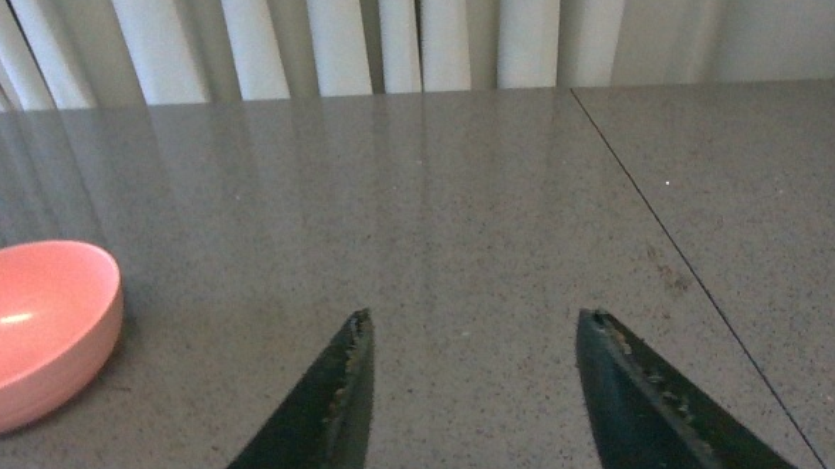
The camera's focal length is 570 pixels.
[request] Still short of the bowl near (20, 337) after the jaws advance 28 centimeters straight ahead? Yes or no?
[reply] No.
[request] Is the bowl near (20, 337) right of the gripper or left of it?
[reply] left
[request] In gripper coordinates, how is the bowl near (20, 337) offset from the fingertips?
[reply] Left by 26.2 centimeters, down by 19.3 centimeters, forward by 19.3 centimeters.
